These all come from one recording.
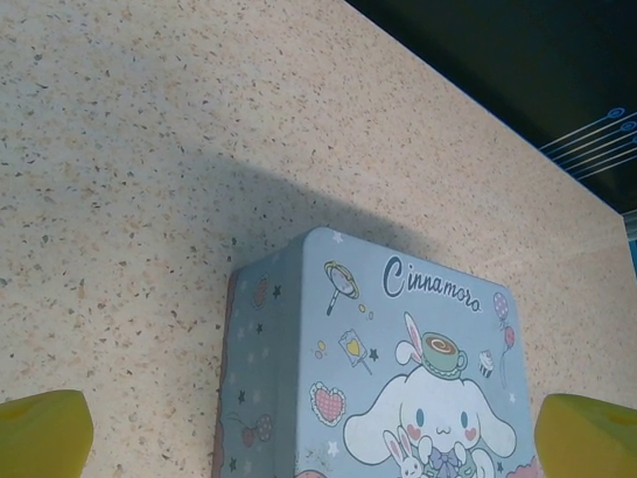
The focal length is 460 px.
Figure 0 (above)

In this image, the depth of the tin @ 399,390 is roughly 21.2 centimetres.
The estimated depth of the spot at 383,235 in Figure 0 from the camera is 35.5 centimetres.
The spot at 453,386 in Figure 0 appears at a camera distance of 23.7 centimetres.
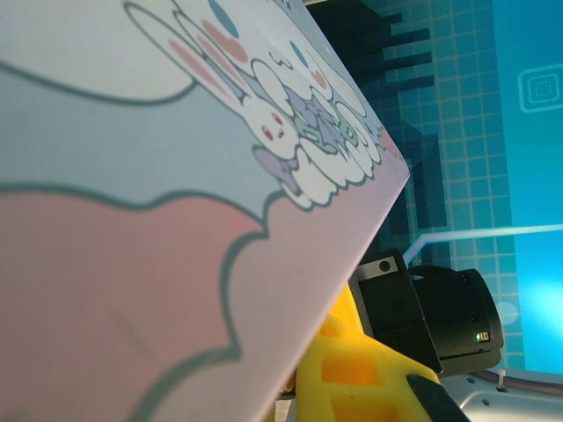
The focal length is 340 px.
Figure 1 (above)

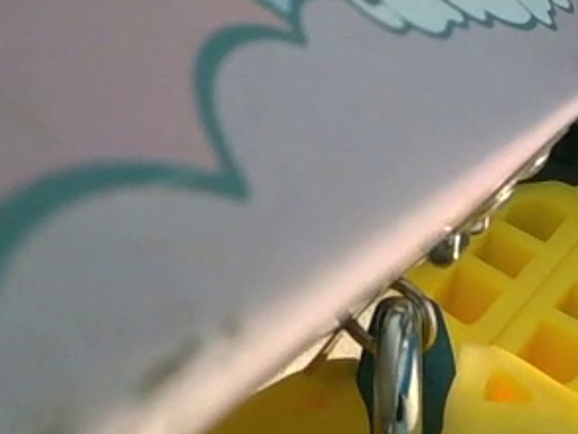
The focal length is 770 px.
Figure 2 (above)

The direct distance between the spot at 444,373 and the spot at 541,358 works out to 5.2 centimetres.
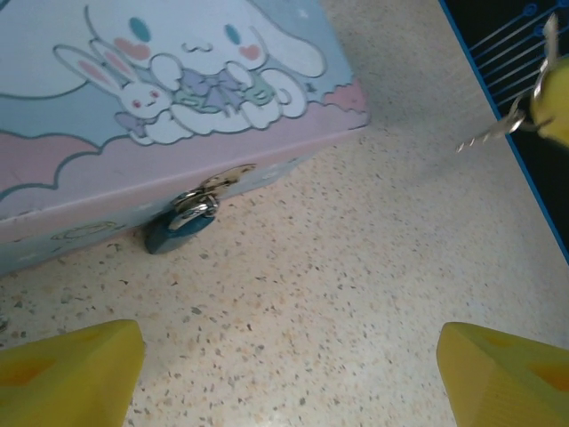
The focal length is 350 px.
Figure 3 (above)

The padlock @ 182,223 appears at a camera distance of 13.4 centimetres.
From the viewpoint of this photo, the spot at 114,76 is 9.0 centimetres away.
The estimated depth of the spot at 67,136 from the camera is 7.9 centimetres.
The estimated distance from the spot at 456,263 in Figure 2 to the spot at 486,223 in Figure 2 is 1.0 centimetres.
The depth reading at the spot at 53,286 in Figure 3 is 13.0 centimetres.
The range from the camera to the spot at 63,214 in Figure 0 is 21.3 centimetres.
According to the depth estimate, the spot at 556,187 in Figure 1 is 59.7 centimetres from the camera.
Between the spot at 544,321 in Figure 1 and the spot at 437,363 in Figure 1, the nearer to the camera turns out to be the spot at 437,363 in Figure 1.
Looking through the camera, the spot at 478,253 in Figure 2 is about 14.4 centimetres away.
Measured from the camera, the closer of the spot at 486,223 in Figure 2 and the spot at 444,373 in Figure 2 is the spot at 444,373 in Figure 2.
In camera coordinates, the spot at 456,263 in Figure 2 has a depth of 14.1 centimetres.
